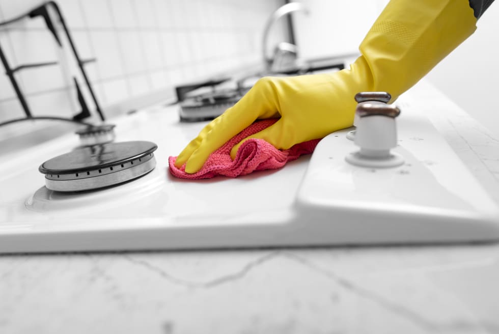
[INFO] spatial distance the knob base near (375,161) to the stove knob near (376,135): 1.9 cm
[INFO] spatial distance the black burner cap near (97,156) to the microfiber cloth near (245,156): 13.8 cm
[INFO] spatial distance point (222,140) to point (351,241): 17.2 cm
[INFO] spatial distance point (158,239) to point (278,284): 8.9 cm
[INFO] farther target (the black burner cap near (97,156), the knob base near (375,161)): the black burner cap
[INFO] larger camera distance the stove knob near (376,135) or the microfiber cloth near (245,156): the microfiber cloth
[INFO] depth diff point (222,140) - point (278,284): 15.2 cm
